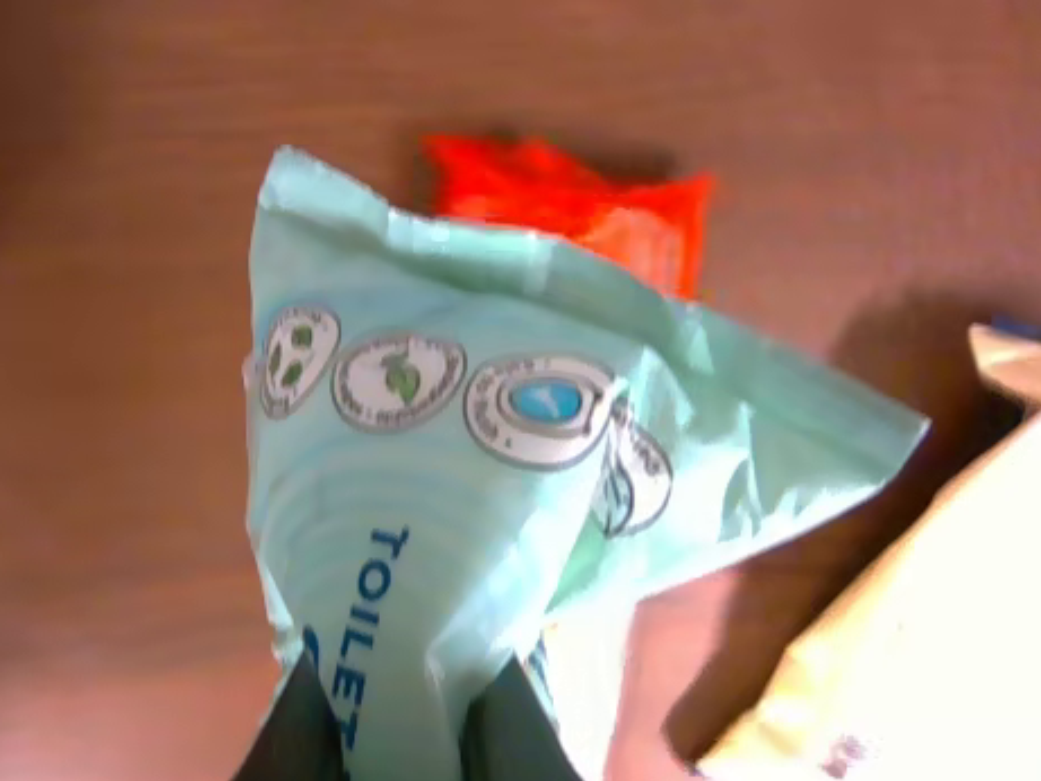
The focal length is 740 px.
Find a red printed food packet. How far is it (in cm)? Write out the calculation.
Location: (511, 183)
Edges: (441, 185), (700, 238)
Apparent size = sqrt((700 - 441)^2 + (238 - 185)^2) = 264 px
True size ≈ 8.9 cm
Distance from the camera = focal length * true size / apparent size = 740 * 8.9 / 264 = 24.9 cm
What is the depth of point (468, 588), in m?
0.08
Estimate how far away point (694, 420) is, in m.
0.10
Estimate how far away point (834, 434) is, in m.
0.10
